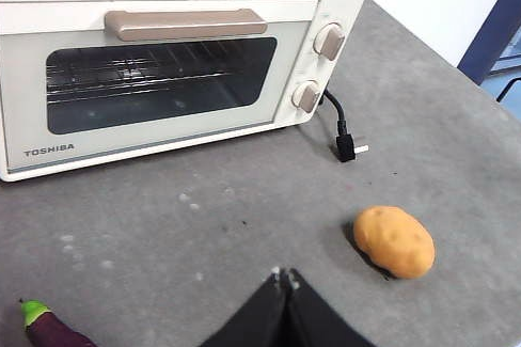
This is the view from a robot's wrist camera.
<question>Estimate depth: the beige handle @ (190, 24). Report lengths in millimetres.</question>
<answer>384 millimetres.</answer>
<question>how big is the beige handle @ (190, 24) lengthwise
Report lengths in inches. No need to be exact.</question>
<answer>5 inches.</answer>
